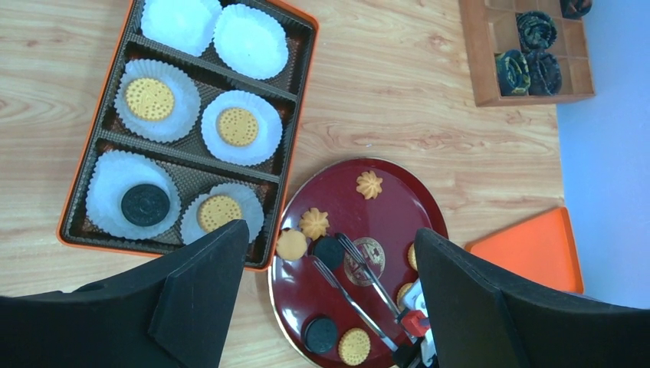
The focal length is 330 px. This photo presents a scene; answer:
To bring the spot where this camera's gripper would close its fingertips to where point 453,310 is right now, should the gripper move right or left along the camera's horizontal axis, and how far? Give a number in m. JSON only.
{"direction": "right", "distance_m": 0.037}

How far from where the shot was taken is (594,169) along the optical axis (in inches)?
29.60

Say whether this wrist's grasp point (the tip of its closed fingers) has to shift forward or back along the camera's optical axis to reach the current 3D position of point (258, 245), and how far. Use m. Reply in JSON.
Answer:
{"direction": "forward", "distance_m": 0.247}

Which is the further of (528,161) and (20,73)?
(528,161)

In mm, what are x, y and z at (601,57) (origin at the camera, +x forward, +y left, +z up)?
(732, -606, 292)

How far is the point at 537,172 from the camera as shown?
69.9cm

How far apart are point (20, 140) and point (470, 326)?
422mm

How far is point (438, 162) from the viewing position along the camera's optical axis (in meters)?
0.571

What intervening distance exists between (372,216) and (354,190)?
50 mm

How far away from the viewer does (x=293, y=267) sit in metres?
0.430

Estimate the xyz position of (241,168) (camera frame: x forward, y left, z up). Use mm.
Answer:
(370, 100, 21)

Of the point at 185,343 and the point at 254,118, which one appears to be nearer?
the point at 185,343

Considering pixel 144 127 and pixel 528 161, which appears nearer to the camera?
pixel 144 127

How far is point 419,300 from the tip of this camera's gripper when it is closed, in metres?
0.218

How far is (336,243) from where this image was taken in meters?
0.458

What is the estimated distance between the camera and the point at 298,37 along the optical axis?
43.8cm

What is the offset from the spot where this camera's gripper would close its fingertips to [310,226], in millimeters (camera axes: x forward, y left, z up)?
(294, 26, -34)

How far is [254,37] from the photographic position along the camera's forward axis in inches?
16.44

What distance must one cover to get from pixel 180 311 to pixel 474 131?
24.86 inches

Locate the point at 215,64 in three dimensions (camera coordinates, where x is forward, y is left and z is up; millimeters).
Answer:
(367, 129, 137)

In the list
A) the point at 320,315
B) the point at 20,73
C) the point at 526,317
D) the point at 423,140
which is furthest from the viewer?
the point at 423,140

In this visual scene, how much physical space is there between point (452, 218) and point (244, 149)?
1.225ft

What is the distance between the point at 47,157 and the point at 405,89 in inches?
19.11

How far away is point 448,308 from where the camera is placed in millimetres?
103

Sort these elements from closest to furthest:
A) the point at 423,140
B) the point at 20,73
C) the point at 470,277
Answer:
the point at 470,277 < the point at 20,73 < the point at 423,140

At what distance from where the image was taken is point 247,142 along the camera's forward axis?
1.331ft

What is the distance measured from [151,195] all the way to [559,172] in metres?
0.806
